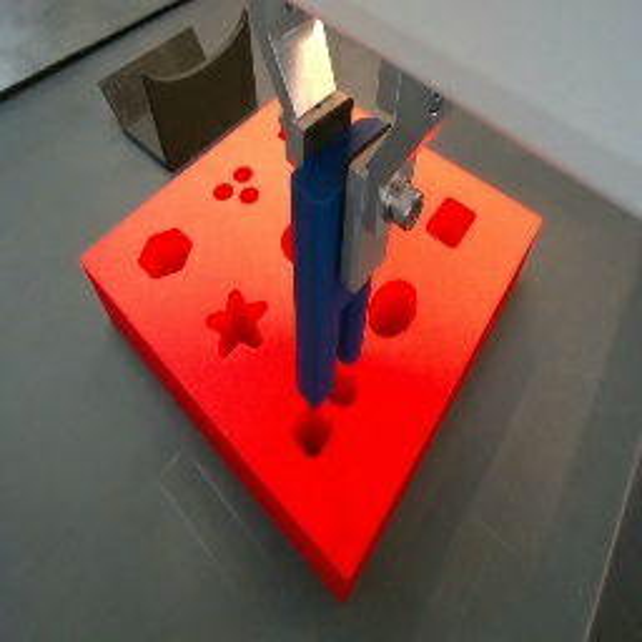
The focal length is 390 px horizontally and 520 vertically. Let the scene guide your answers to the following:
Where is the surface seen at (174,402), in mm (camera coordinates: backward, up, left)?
(-268, -40, 95)

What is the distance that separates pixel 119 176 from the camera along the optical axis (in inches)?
15.05

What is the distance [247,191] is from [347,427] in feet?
0.525

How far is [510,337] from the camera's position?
11.36 inches

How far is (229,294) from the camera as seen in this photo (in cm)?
24.6

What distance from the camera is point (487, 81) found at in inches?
2.63

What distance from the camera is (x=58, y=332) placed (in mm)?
296

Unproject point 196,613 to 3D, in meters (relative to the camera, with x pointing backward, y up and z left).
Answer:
(-0.209, -0.117, 0.063)

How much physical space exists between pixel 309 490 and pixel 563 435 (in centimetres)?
17.6

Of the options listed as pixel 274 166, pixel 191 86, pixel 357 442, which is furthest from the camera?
pixel 191 86

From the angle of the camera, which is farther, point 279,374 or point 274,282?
point 274,282

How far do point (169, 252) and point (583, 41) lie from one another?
26.7cm

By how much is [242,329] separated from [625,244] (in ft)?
1.065

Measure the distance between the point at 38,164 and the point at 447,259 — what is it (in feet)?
1.314

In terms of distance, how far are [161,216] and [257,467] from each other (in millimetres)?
161

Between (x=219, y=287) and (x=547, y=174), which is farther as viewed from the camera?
(x=547, y=174)

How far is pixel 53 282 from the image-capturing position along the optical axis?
0.320 metres

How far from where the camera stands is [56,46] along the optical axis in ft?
1.556

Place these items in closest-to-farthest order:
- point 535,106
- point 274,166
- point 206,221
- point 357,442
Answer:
point 535,106 → point 357,442 → point 206,221 → point 274,166

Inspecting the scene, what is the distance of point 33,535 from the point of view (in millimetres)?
229

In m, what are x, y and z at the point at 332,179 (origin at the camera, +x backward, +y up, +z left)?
(-0.122, 0.034, -0.006)

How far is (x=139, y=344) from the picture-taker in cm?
26.2

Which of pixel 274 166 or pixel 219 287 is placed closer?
pixel 219 287
